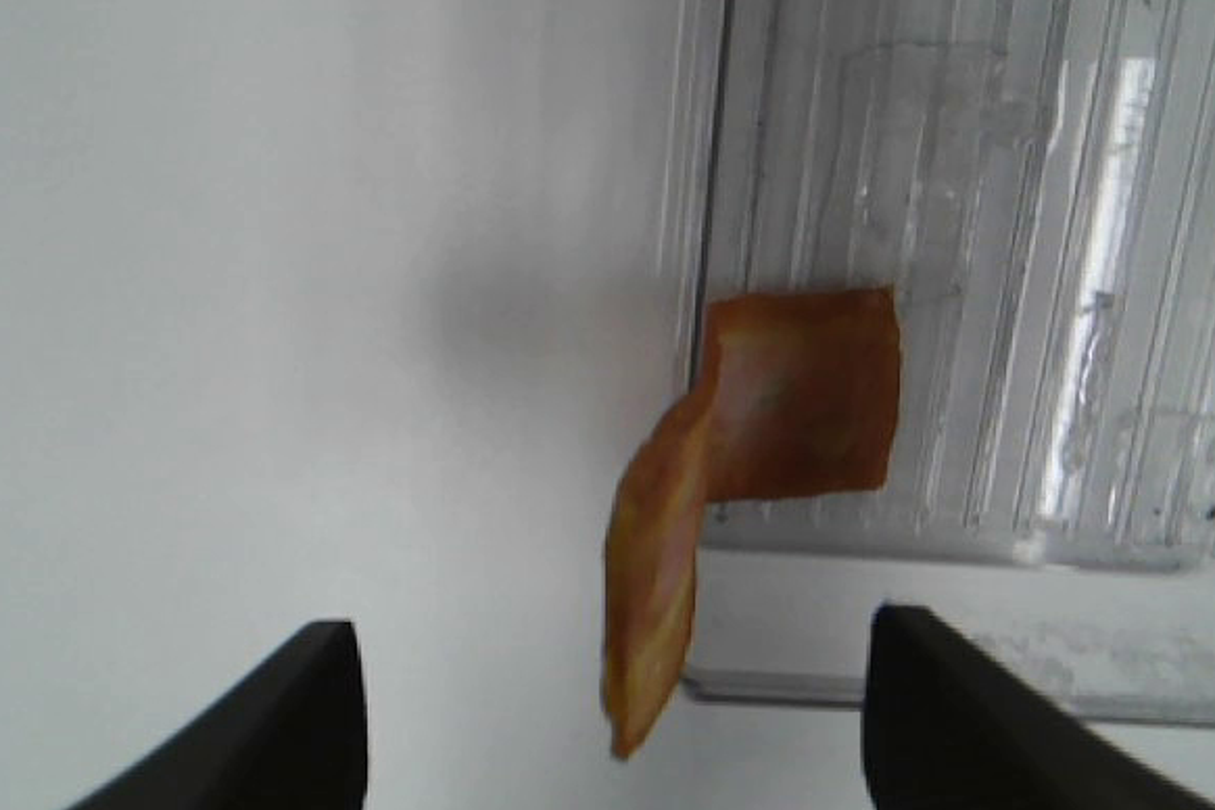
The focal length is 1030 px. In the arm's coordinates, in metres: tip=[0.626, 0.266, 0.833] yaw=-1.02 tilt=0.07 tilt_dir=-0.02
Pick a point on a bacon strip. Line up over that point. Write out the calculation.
Bacon strip: at (790, 410)
Going straight down, the gripper lands at: (601, 630)
Gap right in the image: about 0.043 m
Gap up in the image: about 0.005 m
Image right, in the arm's axes = (cos(yaw), sin(yaw)) = (cos(-1.02), sin(-1.02)) = (0.523, -0.852)
Image up, in the arm's axes = (-sin(yaw), cos(yaw)) = (0.852, 0.523)
Move = gap right * image right + gap up * image up = 0.043 * (0.523, -0.852) + 0.005 * (0.852, 0.523) = (0.027, -0.034) m
Target = tip + move = (0.626, 0.266) + (0.027, -0.034) = (0.653, 0.232) m
Distance to move = sqrt(0.027^2 + (-0.034)^2) = 0.043 m
Lined up before moving (within 0.02 m)? 0.043 >= 0.02, so no
